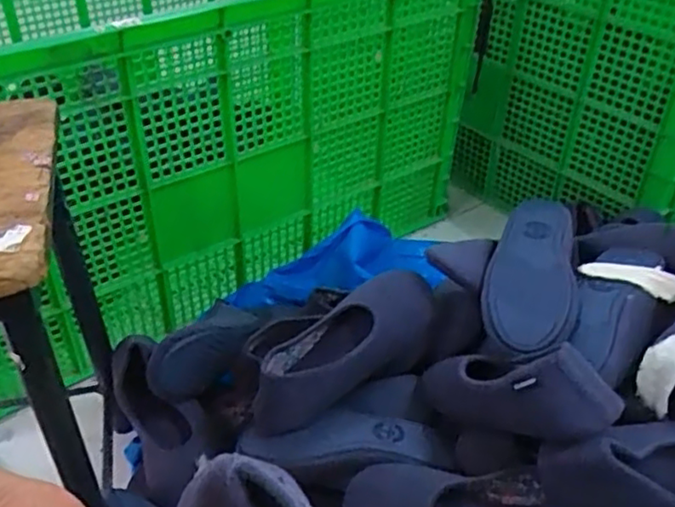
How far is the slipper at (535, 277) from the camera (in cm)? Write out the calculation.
Opposite edges: (530, 200), (530, 355)
True size across the view ≈ 18.4 cm
Size in pixels = 355 - 200 = 155 px
Focal length ≈ 670 px
Depth = focal length × true size / size in pixels = 670 × 18.4 / 155 = 79.5 cm
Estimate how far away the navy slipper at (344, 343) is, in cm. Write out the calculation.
Opposite edges: (252, 422), (434, 299)
True size across the view ≈ 25.8 cm
Size in pixels = √((434 - 252)² + (422 - 299)²) = 220 px
Depth = focal length × true size / size in pixels = 670 × 25.8 / 220 = 78.6 cm
